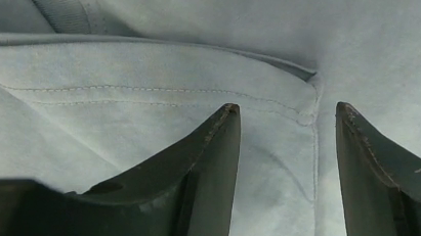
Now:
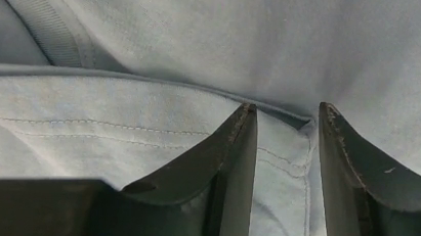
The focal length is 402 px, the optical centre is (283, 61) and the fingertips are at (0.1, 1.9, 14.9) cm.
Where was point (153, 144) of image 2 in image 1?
[171, 103]
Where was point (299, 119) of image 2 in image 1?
[306, 71]
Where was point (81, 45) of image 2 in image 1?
[91, 14]
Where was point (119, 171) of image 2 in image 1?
[137, 134]
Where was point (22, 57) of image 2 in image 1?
[32, 29]
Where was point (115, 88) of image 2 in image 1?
[131, 52]
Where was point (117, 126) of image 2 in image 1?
[135, 88]
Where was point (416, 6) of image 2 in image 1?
out of view
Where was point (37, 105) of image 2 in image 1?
[55, 73]
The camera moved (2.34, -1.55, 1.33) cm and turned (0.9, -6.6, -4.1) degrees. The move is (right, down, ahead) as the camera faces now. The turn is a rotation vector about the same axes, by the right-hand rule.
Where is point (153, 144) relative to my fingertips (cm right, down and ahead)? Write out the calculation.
In image 1: (171, 103)
Lens distortion: small
With the camera's turn undone = (171, 103) rotated by (-0.9, 6.6, 4.1) degrees = (217, 102)
Parallax in x = 217 - 153 = 64 px
Pixels from centre = 217 - 283 = -66 px
Depth = (focal length * move right - pixels from centre * move ahead) / parallax = (402 * 2.34 - (-66) * 1.33) / 64 = (940.68 - (-87.78)) / 64 = 1028.46 / 64 = 16.1 cm
Right of the camera = (x - centre x) * depth / focal length = (153 - 283) * 16.1 / 402 = -5.2 cm
Down from the camera = (y - centre y) * depth / focal length = (144 - 61) * 16.1 / 402 = 3.3 cm
Offset = (right, down, depth) - fingertips = (-5.2, 3.3, 16.1) - (0.1, 1.9, 14.9) = (-5.3, 1.4, 1.2) cm
Between the fingers? no
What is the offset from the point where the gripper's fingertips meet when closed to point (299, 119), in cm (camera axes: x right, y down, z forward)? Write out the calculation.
In image 1: (306, 71)
Lens distortion: small
With the camera's turn undone = (306, 71) rotated by (-0.9, 6.6, 4.1) degrees = (352, 81)
Parallax in x = 352 - 299 = 53 px
Pixels from centre = 352 - 283 = 69 px
Depth = (focal length * move right - pixels from centre * move ahead) / parallax = (402 * 2.34 - 69 * 1.33) / 53 = (940.68 - 91.77) / 53 = 848.91 / 53 = 16.0 cm
Right of the camera = (x - centre x) * depth / focal length = (299 - 283) * 16.0 / 402 = 0.6 cm
Down from the camera = (y - centre y) * depth / focal length = (119 - 61) * 16.0 / 402 = 2.3 cm
Offset = (right, down, depth) - fingertips = (0.6, 2.3, 16.0) - (0.1, 1.9, 14.9) = (0.5, 0.4, 1.1) cm
Between the fingers? maybe
